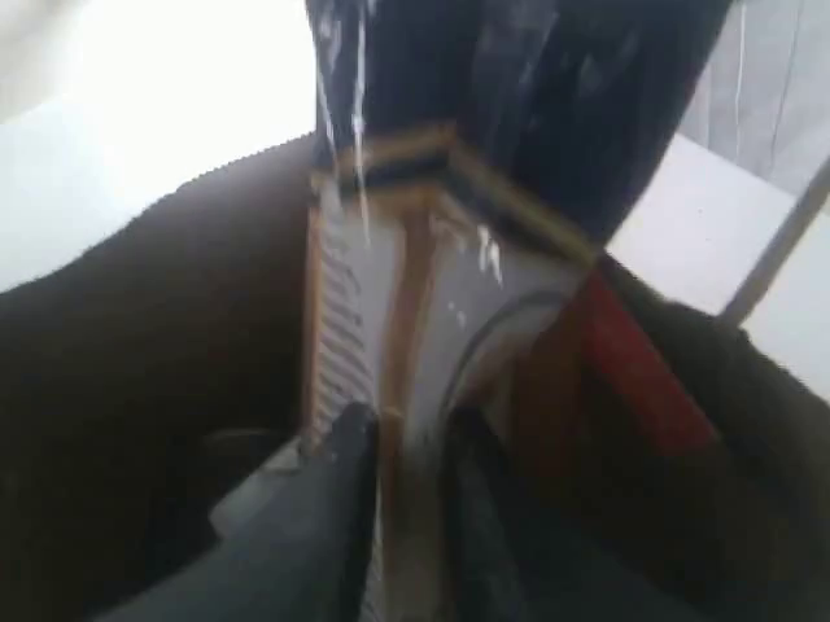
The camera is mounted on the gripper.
### in gripper frame, up/down to the red strip at (642, 369) (mm)?
In the gripper frame, the vertical correction needed to align with the red strip at (642, 369) is 10 mm up.

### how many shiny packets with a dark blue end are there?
just one

### Is the tool tip left of the red strip at (642, 369)? Answer yes or no.
Yes.

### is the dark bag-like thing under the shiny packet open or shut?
open

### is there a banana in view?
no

